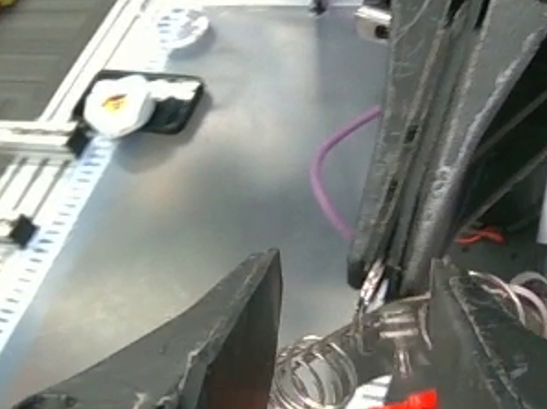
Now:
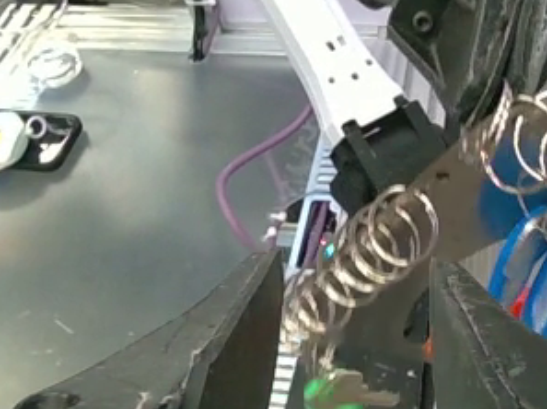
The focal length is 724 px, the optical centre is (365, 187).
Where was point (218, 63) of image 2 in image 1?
[338, 16]
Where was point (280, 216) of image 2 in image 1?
hidden
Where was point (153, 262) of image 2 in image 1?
[267, 229]
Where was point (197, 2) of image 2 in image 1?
out of view
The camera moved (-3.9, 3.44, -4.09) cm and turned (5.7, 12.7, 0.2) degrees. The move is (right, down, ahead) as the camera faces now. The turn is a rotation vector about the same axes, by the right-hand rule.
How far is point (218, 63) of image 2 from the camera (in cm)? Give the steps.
In image 1: (338, 16)
Lens distortion: small
With the camera's turn undone = (338, 16) rotated by (-5.7, -12.7, -0.2) degrees = (175, 87)
Shift in x = 175 - 218 = -43 px
Pixels from centre = 175 - 365 = -190 px
Depth = (focal length * move right - pixels from centre * move ahead) / shift = (724 * (-3.9) - (-190) * (-4.09)) / (-43) = (-2823.6 - 777.1) / (-43) = -3600.7 / (-43) = 83.7 cm
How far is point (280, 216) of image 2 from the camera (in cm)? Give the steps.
In image 1: hidden, so can't triangulate
Estimated depth ~ 68.1 cm
